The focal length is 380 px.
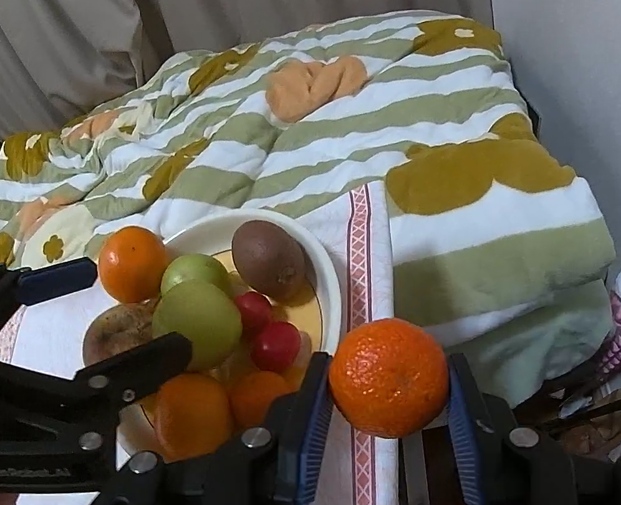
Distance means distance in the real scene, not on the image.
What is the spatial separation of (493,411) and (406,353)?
0.029 metres

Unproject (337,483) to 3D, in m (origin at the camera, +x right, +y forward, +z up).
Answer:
(0.010, 0.187, -0.129)

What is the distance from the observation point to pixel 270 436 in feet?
0.265

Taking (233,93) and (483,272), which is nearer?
(483,272)

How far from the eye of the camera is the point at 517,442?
0.067 meters

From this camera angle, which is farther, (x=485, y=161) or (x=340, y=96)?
(x=340, y=96)

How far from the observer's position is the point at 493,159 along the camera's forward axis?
387 millimetres

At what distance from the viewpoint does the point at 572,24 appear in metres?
0.516

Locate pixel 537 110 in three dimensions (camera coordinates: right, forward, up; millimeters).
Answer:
(576, 829, 387)

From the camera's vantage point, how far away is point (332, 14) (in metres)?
1.127

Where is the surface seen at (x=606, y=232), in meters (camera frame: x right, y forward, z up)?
(0.305, 0.312, 0.025)

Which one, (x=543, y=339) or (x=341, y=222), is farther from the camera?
(x=543, y=339)

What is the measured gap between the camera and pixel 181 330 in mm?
199

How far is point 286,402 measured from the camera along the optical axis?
9.6cm

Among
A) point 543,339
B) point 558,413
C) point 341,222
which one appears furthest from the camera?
point 558,413

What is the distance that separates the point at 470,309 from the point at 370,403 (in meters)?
0.319

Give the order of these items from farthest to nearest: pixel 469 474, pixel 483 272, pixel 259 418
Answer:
1. pixel 483 272
2. pixel 259 418
3. pixel 469 474

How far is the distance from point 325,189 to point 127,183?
1.765 feet

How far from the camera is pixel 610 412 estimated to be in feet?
1.228

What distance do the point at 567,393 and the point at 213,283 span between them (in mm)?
678

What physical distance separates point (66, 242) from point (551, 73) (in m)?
1.194

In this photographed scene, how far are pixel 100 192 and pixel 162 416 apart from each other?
2.798 feet

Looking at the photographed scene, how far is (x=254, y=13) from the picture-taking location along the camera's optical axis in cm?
113.9
